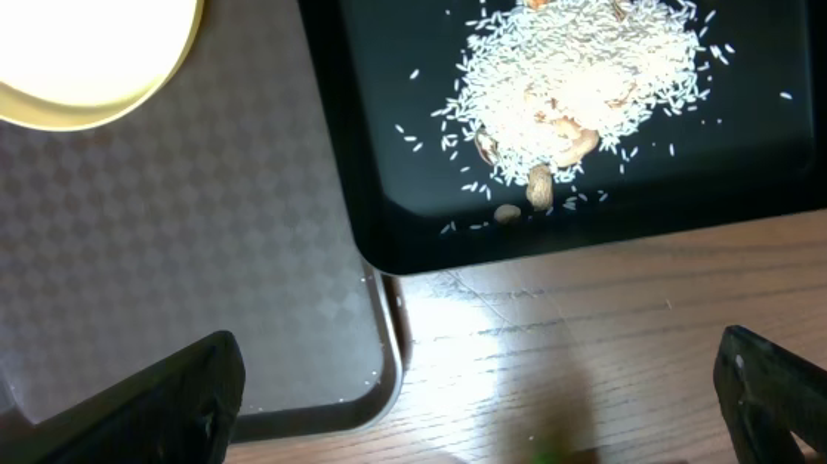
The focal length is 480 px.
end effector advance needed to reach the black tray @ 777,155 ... 0.185 metres
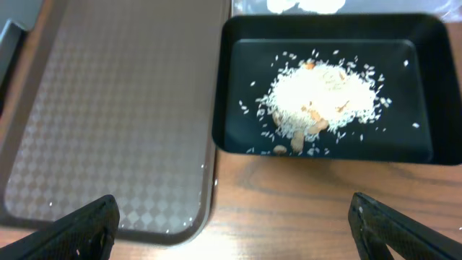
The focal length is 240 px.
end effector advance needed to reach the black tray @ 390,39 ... 0.266 metres
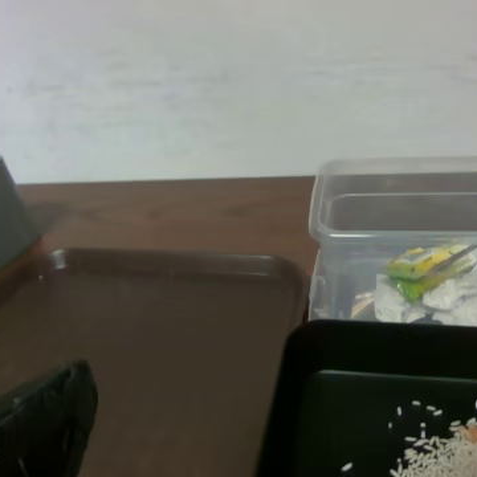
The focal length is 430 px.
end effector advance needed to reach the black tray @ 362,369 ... 0.168 metres
